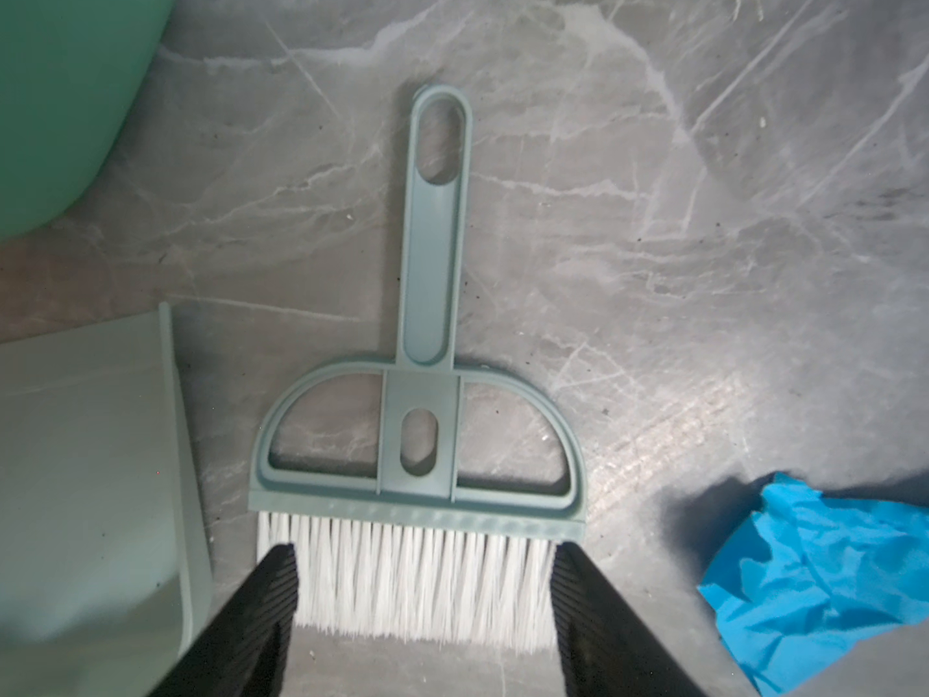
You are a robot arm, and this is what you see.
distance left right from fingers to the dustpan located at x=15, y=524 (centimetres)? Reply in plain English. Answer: Close to 14.6 centimeters to the left.
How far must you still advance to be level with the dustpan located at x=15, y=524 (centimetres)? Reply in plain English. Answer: Estimated 5.0 centimeters.
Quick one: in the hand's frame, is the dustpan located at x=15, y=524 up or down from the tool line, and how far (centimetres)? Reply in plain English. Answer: It's 4.4 centimeters down.
